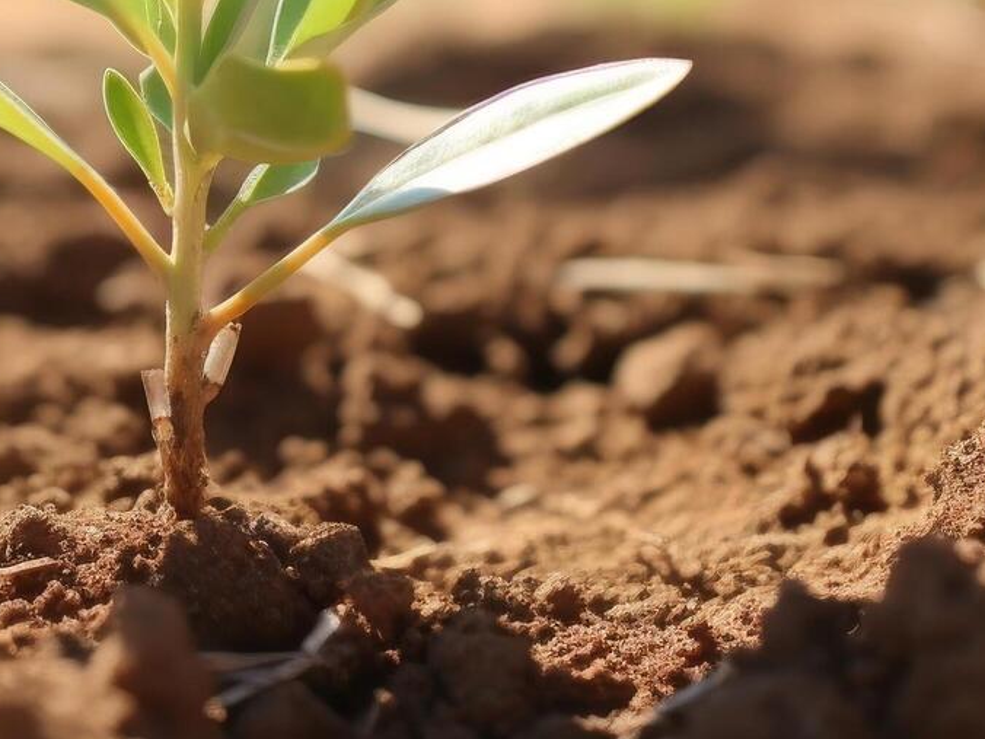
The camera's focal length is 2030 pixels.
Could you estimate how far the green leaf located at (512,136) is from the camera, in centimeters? 30.6cm
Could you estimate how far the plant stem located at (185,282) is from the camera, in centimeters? 32.0cm
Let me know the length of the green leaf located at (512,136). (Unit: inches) 2.3in
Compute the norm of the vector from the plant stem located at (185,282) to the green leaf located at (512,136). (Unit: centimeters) 5.7cm
